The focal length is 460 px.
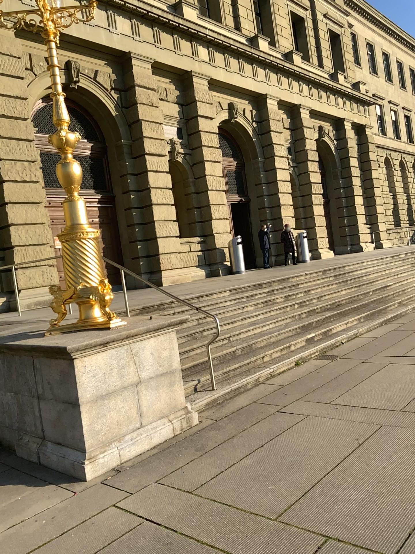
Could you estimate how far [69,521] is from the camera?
10.4 feet

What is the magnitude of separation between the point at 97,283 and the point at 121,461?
168cm

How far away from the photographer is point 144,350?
4.45m

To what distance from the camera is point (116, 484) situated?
3666 mm

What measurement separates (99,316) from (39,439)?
1.30 m

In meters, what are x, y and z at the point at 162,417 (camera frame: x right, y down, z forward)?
(-0.44, 1.45, 4.56)

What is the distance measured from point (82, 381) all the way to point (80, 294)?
3.34ft

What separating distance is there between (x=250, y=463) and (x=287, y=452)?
1.07 feet

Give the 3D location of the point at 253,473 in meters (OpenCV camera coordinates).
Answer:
(0.35, 1.53, 3.47)

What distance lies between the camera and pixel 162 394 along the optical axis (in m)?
4.59

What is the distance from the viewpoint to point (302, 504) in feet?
9.66

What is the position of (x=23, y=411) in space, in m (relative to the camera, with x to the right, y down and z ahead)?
(-1.78, 1.37, 4.50)

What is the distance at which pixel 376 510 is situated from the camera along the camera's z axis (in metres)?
2.77

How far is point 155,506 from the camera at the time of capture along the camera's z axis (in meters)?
3.20

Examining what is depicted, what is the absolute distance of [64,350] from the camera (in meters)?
4.01

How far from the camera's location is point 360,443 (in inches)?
147
